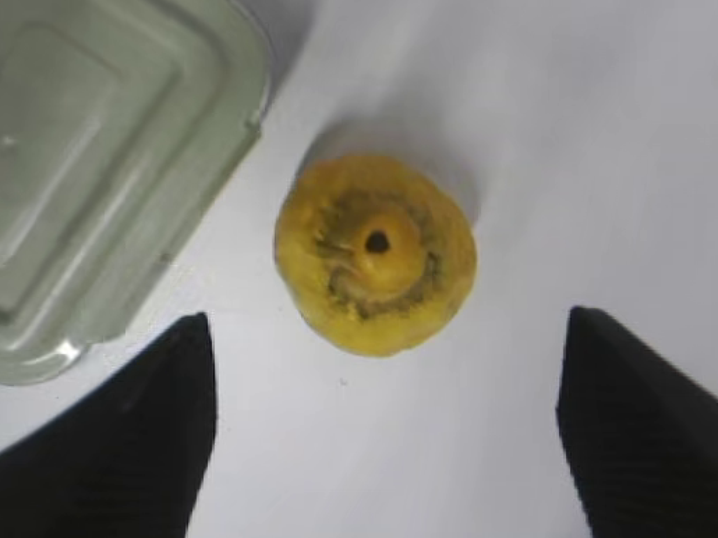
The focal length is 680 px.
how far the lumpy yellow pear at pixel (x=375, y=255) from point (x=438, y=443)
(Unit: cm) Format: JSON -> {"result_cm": 14.4}
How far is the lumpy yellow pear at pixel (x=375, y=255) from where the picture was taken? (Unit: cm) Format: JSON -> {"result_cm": 18.9}
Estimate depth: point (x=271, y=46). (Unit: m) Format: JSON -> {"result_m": 0.257}
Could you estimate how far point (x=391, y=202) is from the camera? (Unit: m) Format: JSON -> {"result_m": 0.211}
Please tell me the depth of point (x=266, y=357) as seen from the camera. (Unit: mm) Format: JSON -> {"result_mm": 290}
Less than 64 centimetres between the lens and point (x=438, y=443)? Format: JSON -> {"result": true}
